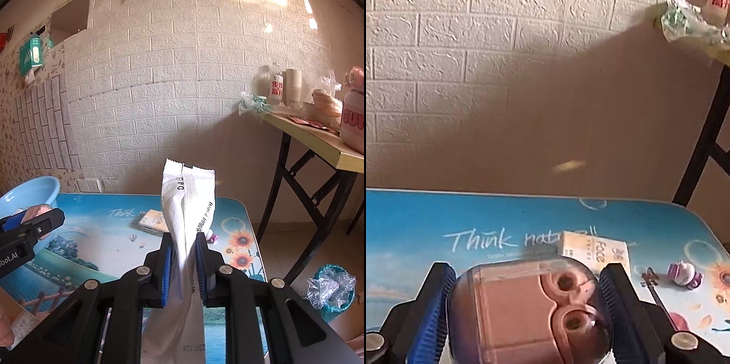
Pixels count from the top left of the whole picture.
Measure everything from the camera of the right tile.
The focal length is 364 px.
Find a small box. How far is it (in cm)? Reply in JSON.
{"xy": [597, 248], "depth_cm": 31.8}
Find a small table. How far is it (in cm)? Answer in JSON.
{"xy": [387, 227], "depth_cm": 33.1}
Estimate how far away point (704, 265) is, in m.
0.350
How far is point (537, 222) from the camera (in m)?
0.375
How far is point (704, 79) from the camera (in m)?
0.804
